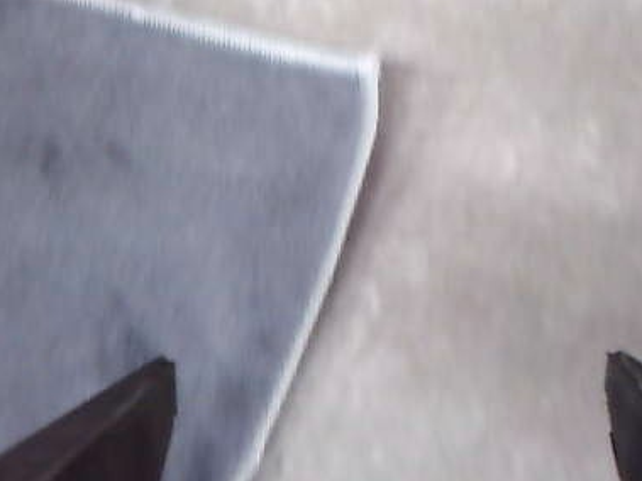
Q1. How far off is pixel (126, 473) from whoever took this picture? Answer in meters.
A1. The distance between the lens and pixel (126, 473) is 0.108 meters.

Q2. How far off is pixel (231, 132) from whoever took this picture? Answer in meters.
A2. The distance between the lens and pixel (231, 132) is 0.292 meters.

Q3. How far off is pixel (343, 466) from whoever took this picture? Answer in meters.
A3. The distance between the lens and pixel (343, 466) is 0.240 meters.

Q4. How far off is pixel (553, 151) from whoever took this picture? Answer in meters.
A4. The distance between the lens and pixel (553, 151) is 0.242 meters.

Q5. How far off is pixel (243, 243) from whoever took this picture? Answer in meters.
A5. The distance between the lens and pixel (243, 243) is 0.276 meters.

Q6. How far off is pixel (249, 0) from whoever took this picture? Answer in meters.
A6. The distance between the lens and pixel (249, 0) is 0.307 meters.

